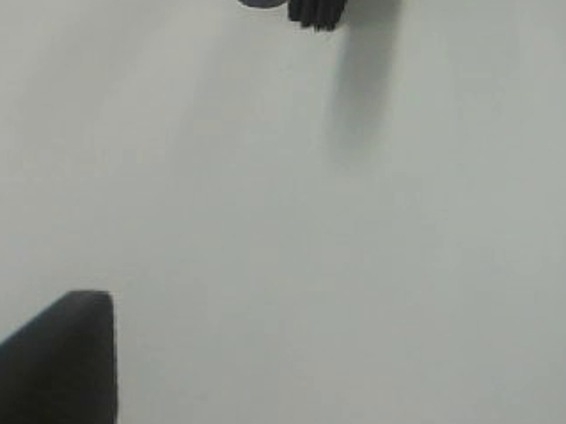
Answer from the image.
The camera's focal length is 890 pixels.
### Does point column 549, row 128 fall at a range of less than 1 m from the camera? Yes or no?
Yes

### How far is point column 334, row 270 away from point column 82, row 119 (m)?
0.177 m

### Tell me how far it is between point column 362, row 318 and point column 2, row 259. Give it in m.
0.178 m

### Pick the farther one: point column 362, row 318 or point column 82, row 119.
Point column 82, row 119

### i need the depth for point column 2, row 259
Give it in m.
0.453 m

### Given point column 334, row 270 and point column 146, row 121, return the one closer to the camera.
Point column 334, row 270

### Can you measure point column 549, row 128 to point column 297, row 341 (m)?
0.191 m

